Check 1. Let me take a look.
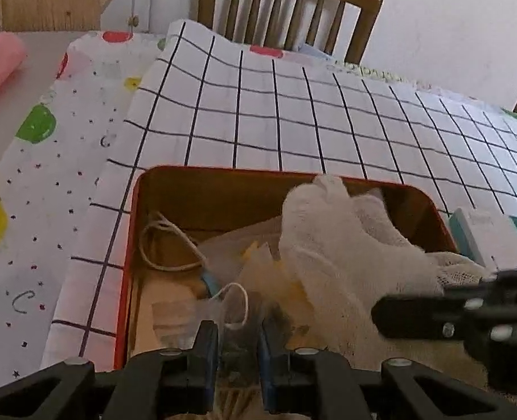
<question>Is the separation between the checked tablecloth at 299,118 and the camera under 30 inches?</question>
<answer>yep</answer>
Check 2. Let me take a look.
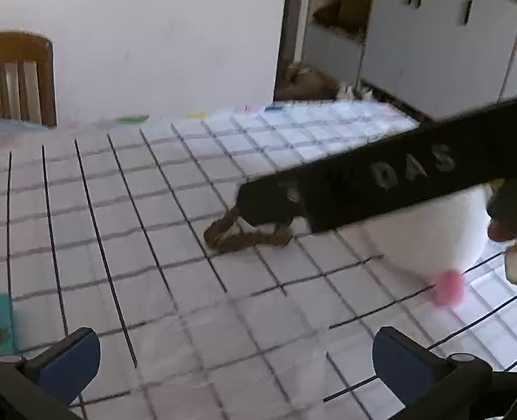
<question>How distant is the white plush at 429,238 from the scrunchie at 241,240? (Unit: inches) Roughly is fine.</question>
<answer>roughly 6 inches</answer>
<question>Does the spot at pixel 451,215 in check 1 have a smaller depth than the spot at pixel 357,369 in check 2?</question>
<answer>nope</answer>
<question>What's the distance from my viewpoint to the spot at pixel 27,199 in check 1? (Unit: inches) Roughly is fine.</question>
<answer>roughly 11 inches</answer>
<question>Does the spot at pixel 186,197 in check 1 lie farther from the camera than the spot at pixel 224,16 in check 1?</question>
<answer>nope</answer>
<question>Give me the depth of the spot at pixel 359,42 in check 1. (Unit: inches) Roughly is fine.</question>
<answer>roughly 39 inches</answer>
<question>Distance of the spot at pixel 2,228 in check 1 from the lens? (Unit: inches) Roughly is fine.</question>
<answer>roughly 10 inches</answer>
